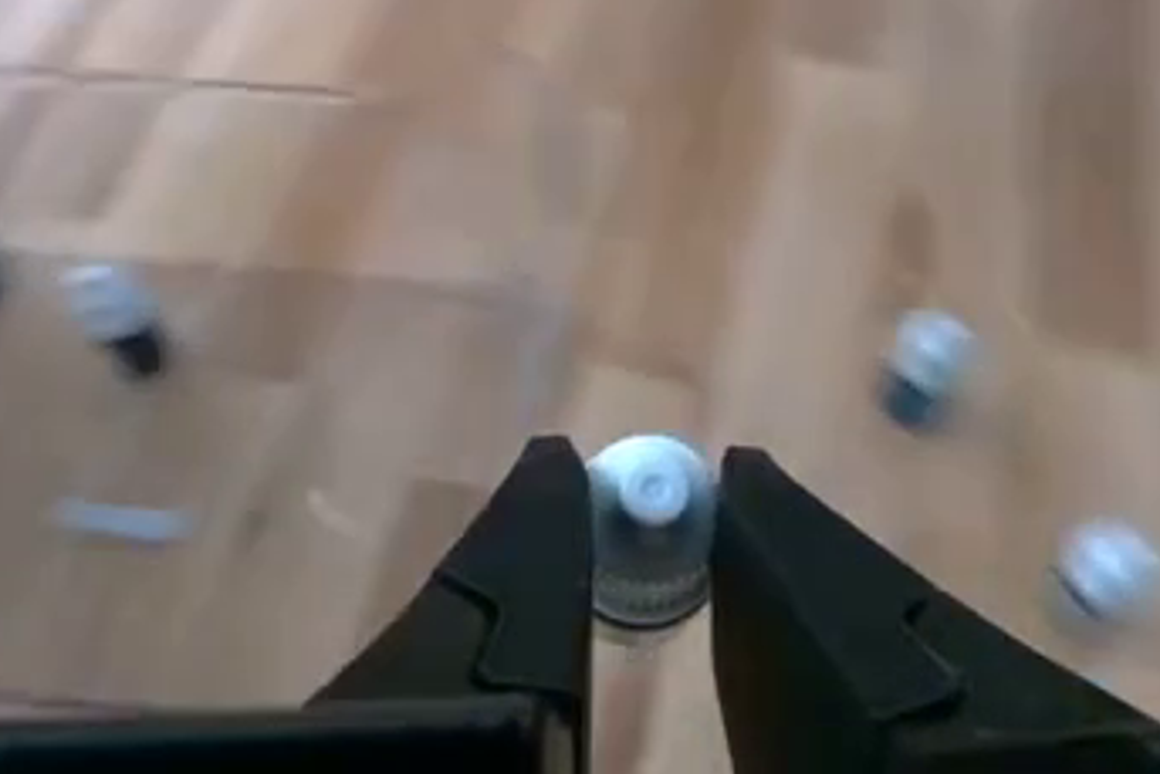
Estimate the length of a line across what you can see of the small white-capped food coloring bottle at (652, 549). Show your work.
Physical size ≈ 1.8 cm
Endpoints: (652, 434), (652, 630)
Apparent size = 630 − 434 = 196 px
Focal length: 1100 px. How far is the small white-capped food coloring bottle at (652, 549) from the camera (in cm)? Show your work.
Depth = focal length × physical size / apparent size = 1100 × 1.8 / 196 = 10.1 cm
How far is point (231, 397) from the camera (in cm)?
35.1
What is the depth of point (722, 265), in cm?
37.0
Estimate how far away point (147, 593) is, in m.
0.320
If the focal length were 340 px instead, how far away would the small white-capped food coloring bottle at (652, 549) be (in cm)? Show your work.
Depth = focal length × physical size / apparent size = 340 × 1.8 / 196 = 3.1 cm
